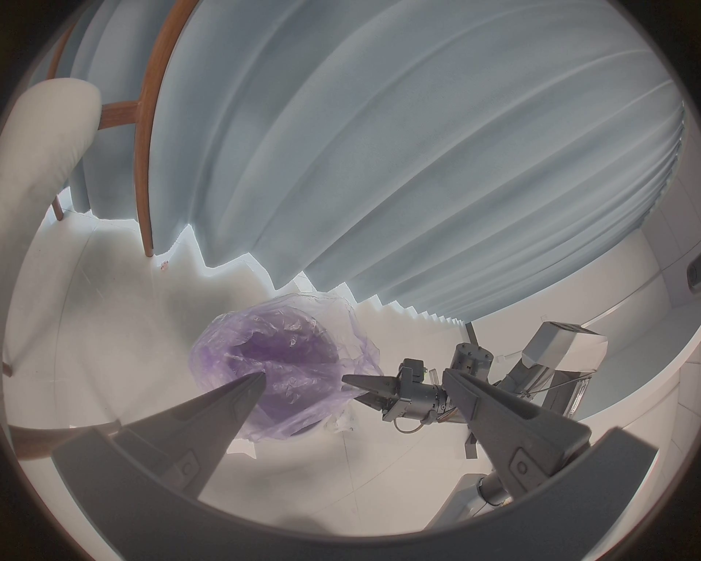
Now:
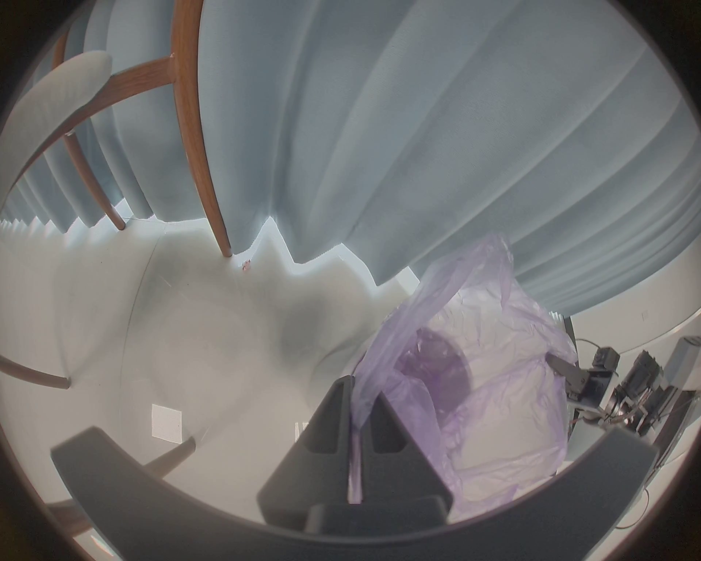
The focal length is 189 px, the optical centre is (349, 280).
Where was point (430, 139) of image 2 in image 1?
[312, 180]
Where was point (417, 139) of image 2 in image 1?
[304, 178]
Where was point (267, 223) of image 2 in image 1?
[186, 230]
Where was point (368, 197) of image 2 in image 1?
[268, 217]
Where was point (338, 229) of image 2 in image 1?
[243, 241]
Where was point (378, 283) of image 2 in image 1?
[276, 287]
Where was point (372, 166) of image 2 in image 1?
[268, 196]
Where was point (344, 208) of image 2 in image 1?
[247, 225]
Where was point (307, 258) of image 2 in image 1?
[217, 263]
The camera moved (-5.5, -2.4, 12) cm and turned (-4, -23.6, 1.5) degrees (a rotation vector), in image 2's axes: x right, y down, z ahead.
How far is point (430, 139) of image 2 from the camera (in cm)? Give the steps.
Same point in image 1: (312, 180)
Lens distortion: too large to triangulate
Depth ≈ 22.8 cm
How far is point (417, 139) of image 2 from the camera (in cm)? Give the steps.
Same point in image 1: (304, 178)
Lens distortion: too large to triangulate
Depth ≈ 24.0 cm
